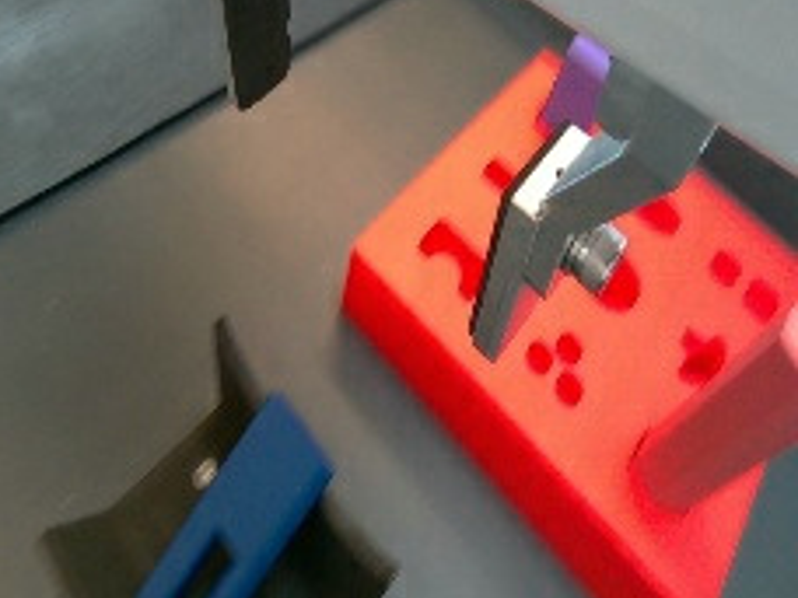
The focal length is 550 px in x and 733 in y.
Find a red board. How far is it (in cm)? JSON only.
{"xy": [561, 414], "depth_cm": 29.4}
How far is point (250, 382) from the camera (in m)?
0.26
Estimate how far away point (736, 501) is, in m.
0.29
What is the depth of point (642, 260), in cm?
35.3
